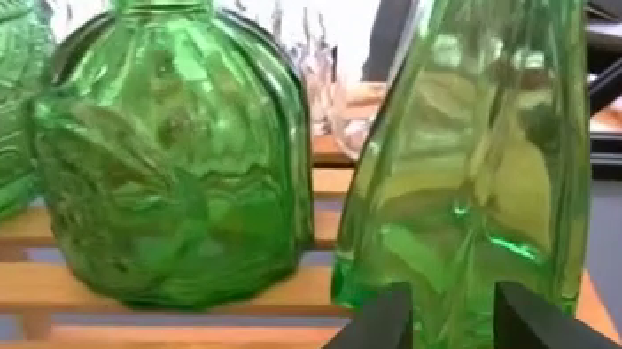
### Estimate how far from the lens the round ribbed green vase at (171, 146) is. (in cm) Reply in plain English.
The z-distance from the camera to the round ribbed green vase at (171, 146) is 13 cm.

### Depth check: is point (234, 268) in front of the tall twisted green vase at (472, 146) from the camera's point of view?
no

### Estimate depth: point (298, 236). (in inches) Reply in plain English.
From the viewpoint of this photo, point (298, 236) is 6 in away.

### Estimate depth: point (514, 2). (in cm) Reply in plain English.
Point (514, 2) has a depth from the camera of 10 cm.

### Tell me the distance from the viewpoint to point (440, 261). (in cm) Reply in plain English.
In this image, the depth of point (440, 261) is roughly 11 cm.

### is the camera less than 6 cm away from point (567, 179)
no

